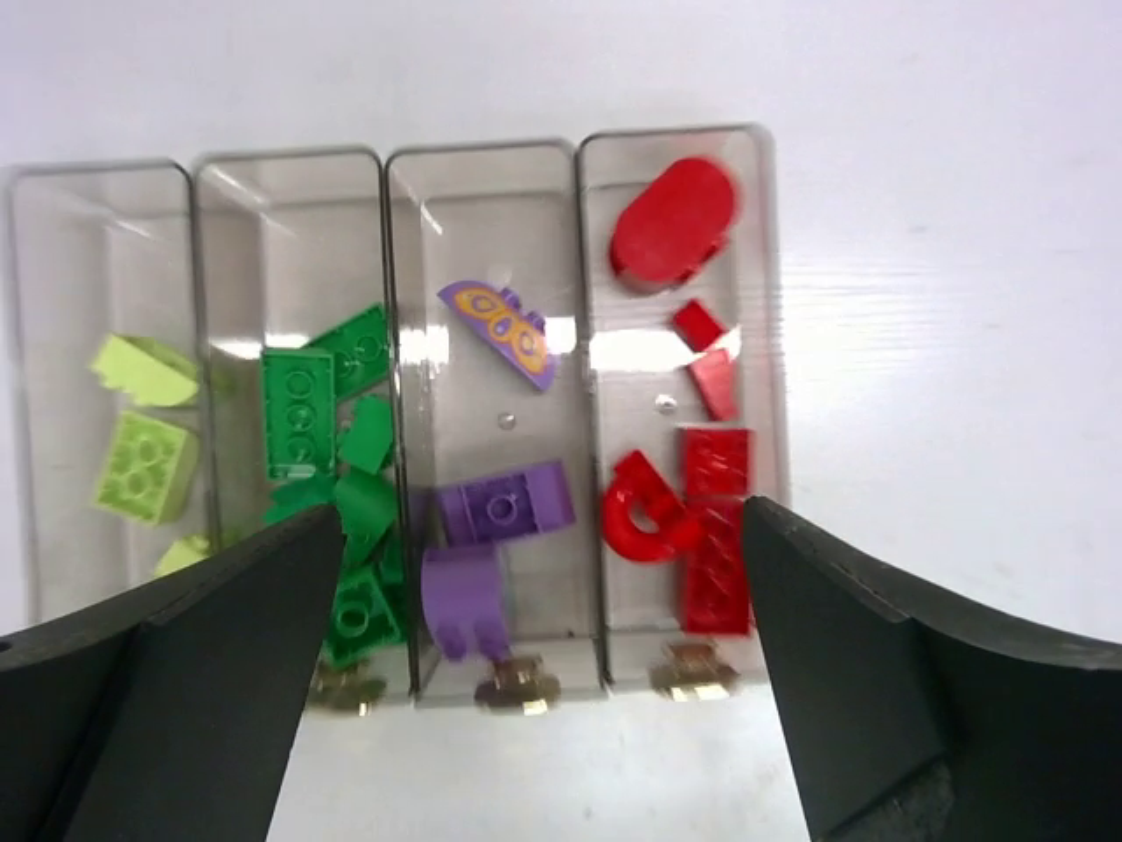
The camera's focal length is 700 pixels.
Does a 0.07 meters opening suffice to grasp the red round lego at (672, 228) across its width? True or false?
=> true
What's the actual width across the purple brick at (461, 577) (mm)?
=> 33 millimeters
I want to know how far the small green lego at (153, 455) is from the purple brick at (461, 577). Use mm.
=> 161 millimeters
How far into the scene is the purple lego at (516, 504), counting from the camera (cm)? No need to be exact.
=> 32 centimeters
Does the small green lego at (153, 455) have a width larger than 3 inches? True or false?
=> false
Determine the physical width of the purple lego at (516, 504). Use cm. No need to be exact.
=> 3 centimeters
